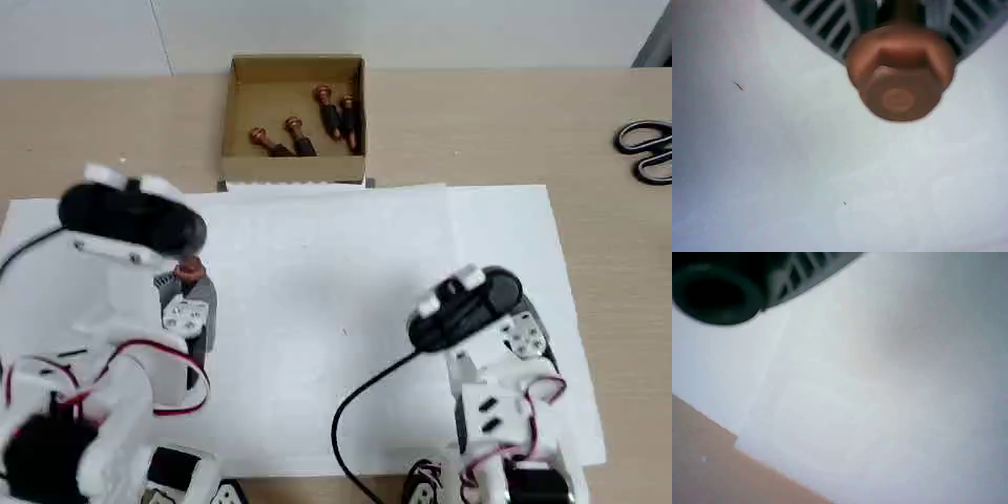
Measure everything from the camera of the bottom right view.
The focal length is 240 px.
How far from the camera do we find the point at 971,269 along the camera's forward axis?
4.56 inches

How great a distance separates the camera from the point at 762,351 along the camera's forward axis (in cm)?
18.3

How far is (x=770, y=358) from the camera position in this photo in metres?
0.184

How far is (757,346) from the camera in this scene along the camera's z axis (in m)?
0.182
